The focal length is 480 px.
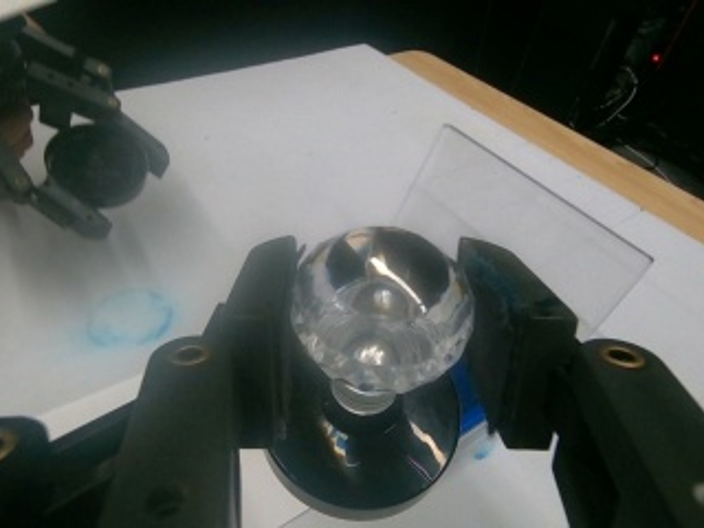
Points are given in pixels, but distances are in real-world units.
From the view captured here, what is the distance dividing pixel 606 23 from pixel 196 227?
57.60 inches

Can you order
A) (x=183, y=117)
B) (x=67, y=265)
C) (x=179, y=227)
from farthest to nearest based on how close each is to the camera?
(x=183, y=117) → (x=179, y=227) → (x=67, y=265)

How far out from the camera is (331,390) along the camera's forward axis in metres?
0.10

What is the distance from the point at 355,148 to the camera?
43.4 cm

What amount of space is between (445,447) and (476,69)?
157.1 cm

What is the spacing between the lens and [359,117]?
18.78 inches

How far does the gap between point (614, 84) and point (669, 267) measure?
5.476 ft

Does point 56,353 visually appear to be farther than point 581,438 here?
Yes

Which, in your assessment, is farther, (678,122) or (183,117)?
(678,122)

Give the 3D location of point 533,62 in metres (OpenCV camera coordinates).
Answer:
(0.541, -0.600, 1.436)

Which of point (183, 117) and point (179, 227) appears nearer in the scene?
point (179, 227)

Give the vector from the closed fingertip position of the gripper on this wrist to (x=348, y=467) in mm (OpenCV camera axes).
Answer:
(-6, 35, -11)

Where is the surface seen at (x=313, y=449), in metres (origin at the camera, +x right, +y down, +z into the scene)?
(-0.008, 0.041, 0.103)

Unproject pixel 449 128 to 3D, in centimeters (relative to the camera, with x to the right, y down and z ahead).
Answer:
(5.8, -8.0, 28.5)

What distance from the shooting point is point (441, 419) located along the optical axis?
0.376 ft

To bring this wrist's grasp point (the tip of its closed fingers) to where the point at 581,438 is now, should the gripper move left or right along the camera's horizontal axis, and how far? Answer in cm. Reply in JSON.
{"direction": "right", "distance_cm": 2.8}

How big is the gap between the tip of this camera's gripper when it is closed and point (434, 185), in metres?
0.20

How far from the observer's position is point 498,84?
1499mm

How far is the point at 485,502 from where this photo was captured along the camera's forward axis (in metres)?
0.22

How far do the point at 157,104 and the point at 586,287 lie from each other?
417 mm

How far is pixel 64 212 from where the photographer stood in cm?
24.6

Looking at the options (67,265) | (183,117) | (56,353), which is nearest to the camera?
(56,353)

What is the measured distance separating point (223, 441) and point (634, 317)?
12.78 inches

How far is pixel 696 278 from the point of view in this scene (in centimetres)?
34.5

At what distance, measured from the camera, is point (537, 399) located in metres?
0.08

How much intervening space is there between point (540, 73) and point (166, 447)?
1633 millimetres

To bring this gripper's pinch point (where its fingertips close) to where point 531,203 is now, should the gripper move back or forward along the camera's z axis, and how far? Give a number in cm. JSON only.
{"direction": "forward", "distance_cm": 14.1}
